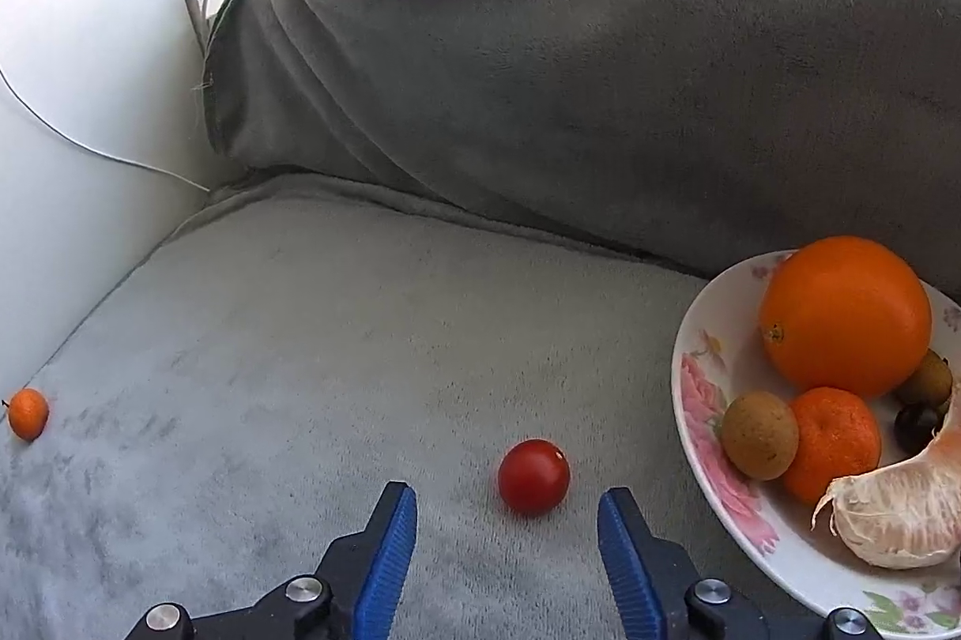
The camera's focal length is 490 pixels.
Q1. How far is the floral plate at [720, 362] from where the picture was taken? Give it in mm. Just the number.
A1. 171

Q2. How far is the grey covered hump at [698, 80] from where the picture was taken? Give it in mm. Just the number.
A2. 157

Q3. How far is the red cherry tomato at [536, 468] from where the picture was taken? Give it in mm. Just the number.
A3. 156

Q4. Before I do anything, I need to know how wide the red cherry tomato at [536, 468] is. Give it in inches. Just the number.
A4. 1.0

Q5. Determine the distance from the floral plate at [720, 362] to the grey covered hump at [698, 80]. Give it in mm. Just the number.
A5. 114

